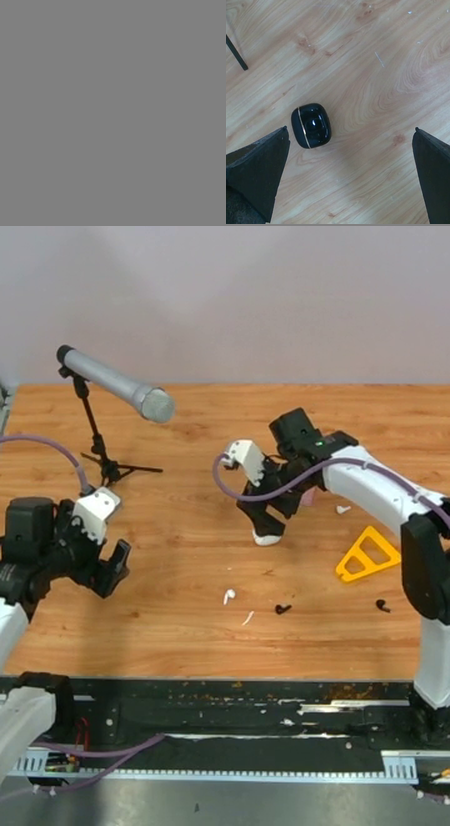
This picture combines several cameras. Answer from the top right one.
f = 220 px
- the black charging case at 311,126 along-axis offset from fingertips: 6.1 cm
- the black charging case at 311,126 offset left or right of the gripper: Left by 4.8 cm
